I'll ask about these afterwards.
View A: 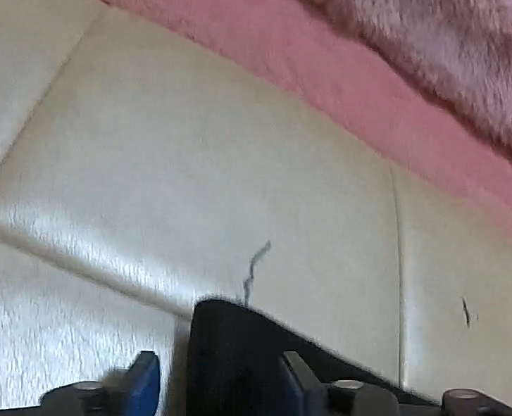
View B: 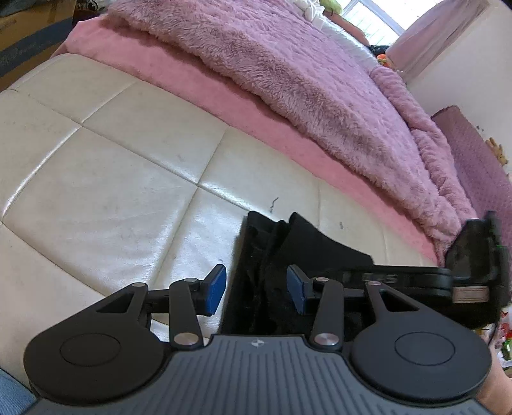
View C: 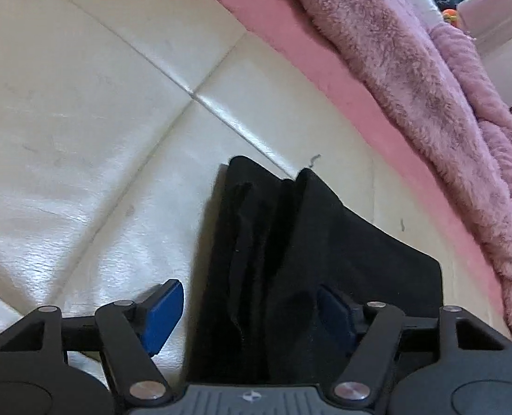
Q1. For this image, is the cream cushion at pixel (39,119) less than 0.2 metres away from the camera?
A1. yep

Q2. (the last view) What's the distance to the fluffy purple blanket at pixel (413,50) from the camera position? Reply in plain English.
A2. 0.387 metres or so.

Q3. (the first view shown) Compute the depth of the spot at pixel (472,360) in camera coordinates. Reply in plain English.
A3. The camera is 0.267 metres from the spot at pixel (472,360).

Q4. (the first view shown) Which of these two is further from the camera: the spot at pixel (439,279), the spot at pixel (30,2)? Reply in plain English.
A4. the spot at pixel (439,279)

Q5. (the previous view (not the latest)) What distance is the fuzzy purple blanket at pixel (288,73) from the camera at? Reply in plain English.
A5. 0.393 metres from the camera.

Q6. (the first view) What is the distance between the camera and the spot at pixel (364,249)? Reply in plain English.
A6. Somewhere near 0.263 metres.

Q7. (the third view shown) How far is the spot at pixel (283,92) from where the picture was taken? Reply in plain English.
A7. Maybe 0.305 metres.

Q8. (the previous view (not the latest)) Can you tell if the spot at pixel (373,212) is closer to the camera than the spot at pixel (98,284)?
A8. nope

